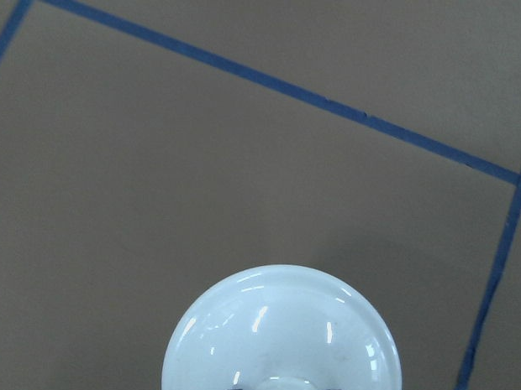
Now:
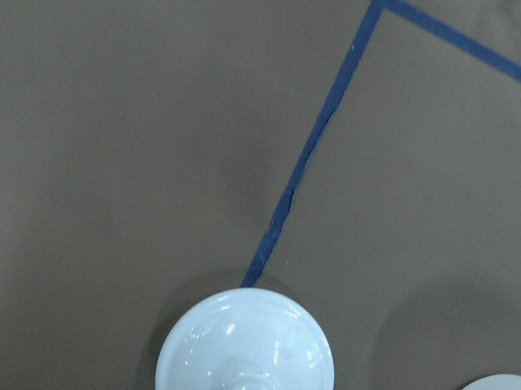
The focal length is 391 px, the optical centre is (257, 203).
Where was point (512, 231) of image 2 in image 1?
out of view
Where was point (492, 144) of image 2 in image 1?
out of view
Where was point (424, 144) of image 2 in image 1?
out of view
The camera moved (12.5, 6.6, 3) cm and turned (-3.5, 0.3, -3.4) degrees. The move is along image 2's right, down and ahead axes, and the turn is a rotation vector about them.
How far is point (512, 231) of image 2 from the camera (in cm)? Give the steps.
Same point in image 1: out of view, so can't triangulate
Depth by eye ~ 27.5 cm
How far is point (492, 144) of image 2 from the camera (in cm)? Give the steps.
Same point in image 1: out of view, so can't triangulate
Depth by eye ~ 27.3 cm
